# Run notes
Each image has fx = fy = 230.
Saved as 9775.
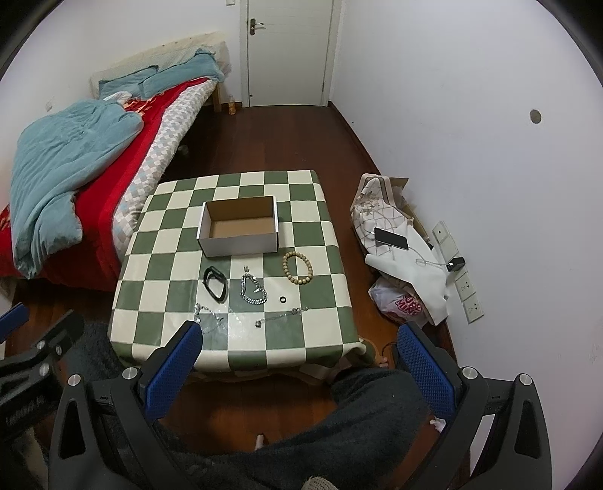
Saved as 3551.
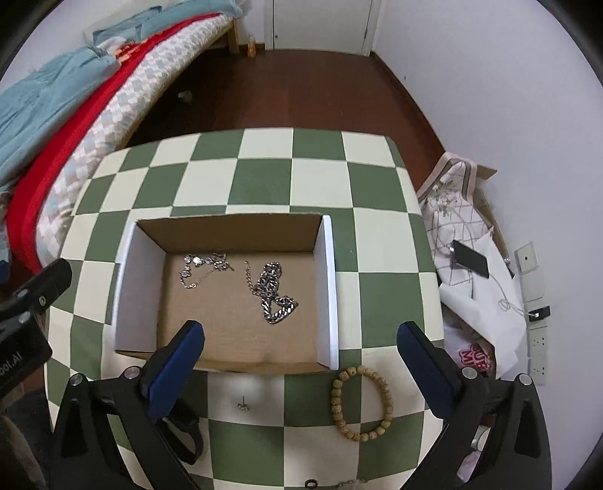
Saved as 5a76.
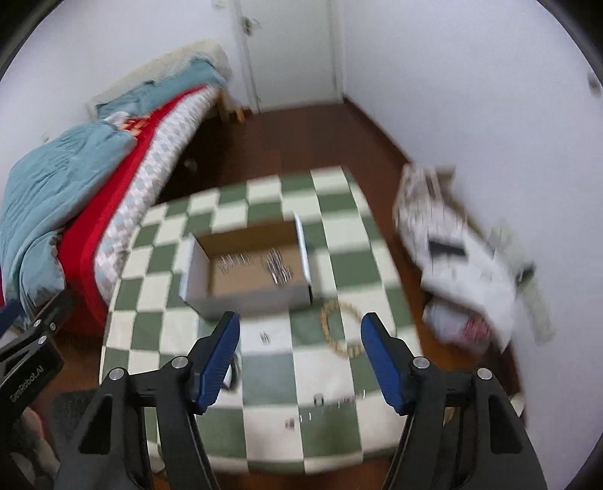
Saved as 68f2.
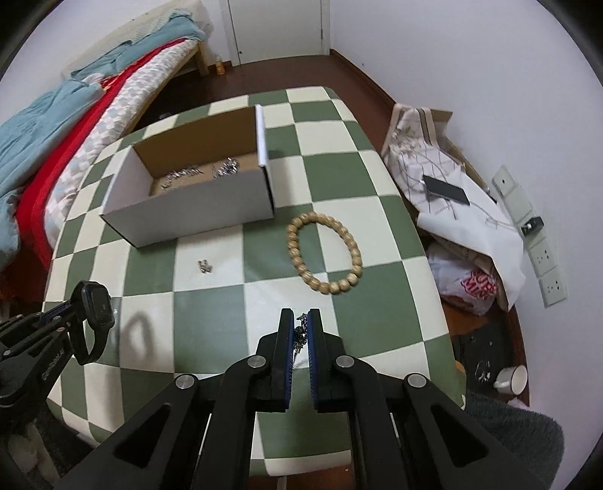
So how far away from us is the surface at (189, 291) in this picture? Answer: 20.3 centimetres.
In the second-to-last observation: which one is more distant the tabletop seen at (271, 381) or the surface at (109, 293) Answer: The surface at (109, 293).
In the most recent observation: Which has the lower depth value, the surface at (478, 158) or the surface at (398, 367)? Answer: The surface at (398, 367).
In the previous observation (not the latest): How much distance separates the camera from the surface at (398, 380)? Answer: 6.8 centimetres.
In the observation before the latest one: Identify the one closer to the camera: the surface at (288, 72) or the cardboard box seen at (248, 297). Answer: The cardboard box seen at (248, 297).
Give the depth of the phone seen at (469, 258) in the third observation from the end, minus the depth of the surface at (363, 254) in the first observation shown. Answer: -58.9 centimetres.
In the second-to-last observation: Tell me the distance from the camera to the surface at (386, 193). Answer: 111.7 centimetres.
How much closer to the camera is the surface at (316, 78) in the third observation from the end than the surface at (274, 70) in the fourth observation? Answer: 24.2 centimetres.
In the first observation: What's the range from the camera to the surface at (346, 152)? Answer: 162.8 centimetres.
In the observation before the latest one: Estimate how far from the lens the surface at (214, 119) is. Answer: 195.2 centimetres.
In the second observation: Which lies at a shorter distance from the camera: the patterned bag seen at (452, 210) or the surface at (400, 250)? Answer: The surface at (400, 250).
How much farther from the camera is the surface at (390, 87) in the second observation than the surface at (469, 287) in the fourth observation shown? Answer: 73.9 centimetres.
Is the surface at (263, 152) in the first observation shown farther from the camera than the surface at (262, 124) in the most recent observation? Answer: Yes.
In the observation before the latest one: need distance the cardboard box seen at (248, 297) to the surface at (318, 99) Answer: 233.1 centimetres.
